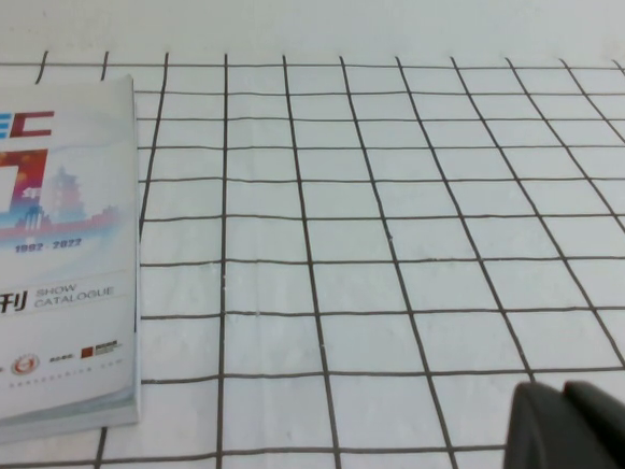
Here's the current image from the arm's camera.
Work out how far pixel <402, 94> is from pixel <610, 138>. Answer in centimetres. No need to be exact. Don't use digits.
Sixteen centimetres
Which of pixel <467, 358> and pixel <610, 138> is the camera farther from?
Pixel <610, 138>
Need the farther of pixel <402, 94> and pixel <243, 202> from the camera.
Pixel <402, 94>
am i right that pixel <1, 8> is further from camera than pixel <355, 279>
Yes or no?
Yes
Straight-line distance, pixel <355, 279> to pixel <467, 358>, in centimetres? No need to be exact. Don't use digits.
Seven centimetres
